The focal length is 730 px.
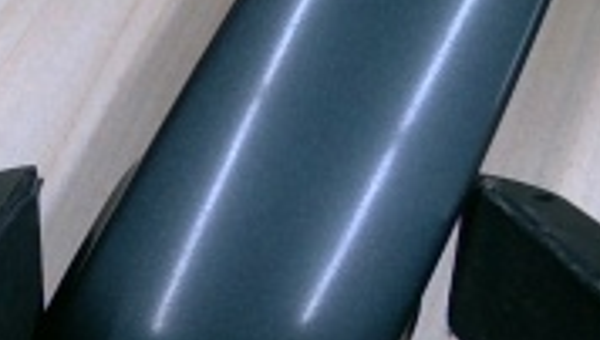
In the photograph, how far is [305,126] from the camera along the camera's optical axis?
0.317 ft

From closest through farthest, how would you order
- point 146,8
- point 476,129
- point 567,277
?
point 567,277, point 476,129, point 146,8

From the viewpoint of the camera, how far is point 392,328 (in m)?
0.09

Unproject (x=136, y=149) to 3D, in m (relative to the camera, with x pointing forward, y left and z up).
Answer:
(0.164, 0.037, 0.005)

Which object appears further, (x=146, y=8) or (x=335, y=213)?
(x=146, y=8)

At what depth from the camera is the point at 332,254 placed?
92 mm

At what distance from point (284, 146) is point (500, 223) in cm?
2.9

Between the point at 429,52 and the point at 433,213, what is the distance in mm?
22

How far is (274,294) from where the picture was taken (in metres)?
0.09

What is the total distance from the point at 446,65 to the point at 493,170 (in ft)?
0.27

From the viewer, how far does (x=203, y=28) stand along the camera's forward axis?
0.18m

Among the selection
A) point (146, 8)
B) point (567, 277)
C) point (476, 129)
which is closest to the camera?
point (567, 277)

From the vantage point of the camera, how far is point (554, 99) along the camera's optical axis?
0.19 m

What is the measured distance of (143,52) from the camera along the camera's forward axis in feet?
0.57

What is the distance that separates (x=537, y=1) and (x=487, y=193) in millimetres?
31

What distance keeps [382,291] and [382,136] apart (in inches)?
0.79

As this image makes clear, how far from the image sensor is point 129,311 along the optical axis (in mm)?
88

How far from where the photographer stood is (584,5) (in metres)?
0.21

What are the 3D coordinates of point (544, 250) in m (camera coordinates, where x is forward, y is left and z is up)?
(0.089, -0.028, -0.010)

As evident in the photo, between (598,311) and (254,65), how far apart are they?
0.05 metres

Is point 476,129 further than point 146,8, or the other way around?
point 146,8

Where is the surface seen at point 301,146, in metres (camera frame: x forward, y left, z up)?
(0.096, 0.000, 0.003)
